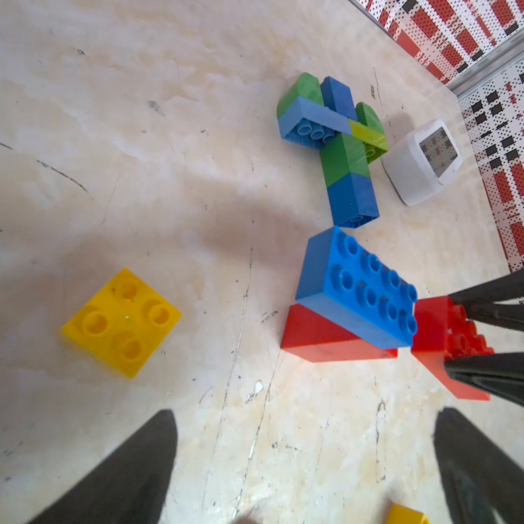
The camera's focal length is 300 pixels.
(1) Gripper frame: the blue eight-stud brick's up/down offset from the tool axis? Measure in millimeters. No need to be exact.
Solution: 16 mm up.
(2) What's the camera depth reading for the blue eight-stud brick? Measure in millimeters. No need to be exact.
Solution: 132 mm.
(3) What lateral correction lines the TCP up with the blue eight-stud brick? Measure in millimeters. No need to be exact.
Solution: 24 mm right.
